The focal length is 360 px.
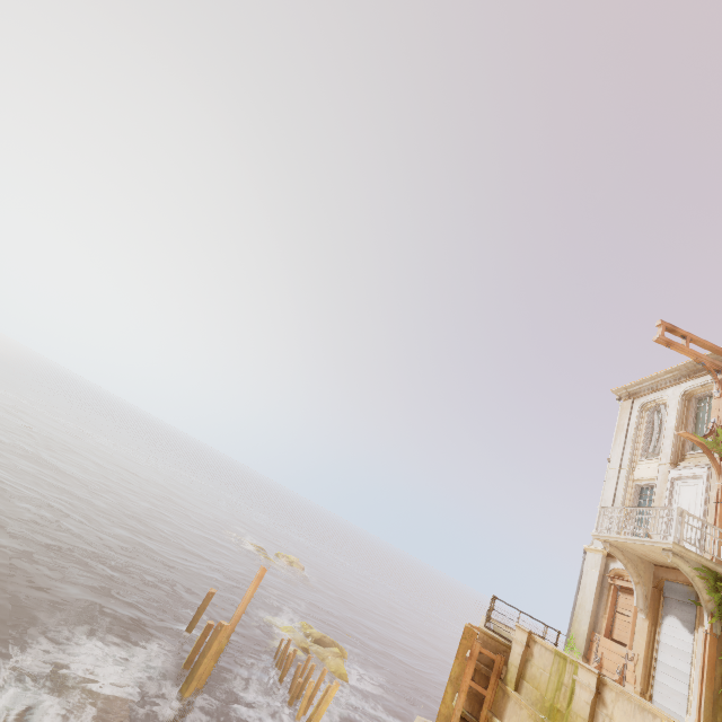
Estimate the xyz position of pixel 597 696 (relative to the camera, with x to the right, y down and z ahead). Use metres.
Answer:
(5.42, 7.69, 8.27)

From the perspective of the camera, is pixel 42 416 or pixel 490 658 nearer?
pixel 490 658

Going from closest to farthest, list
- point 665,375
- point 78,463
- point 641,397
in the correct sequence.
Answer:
point 665,375, point 641,397, point 78,463

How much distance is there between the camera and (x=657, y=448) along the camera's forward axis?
15.9 metres

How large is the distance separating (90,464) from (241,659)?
42.2m

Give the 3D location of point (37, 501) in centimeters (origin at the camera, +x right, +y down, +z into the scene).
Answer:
(-2570, 1117, 2870)

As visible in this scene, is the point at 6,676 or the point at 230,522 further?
the point at 230,522

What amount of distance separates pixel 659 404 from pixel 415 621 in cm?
6723

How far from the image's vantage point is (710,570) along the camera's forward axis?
35.5 ft

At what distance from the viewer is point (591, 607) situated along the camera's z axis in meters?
14.6

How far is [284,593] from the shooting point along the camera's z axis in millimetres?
39625

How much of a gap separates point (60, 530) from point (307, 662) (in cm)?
2000

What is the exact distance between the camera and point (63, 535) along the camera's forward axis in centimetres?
2541

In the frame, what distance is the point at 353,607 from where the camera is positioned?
50594mm

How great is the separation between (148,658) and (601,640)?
66.4ft

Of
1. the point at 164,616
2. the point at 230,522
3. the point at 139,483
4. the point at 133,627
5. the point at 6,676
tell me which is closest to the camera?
the point at 6,676

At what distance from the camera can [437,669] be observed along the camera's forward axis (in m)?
42.4

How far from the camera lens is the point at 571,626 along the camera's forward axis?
15.4 m

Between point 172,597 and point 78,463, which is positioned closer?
point 172,597

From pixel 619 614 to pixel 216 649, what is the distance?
652 inches

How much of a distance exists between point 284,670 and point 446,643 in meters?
54.5

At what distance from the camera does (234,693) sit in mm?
18422

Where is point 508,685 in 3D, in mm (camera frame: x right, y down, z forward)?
(4202, 9258, 10305)
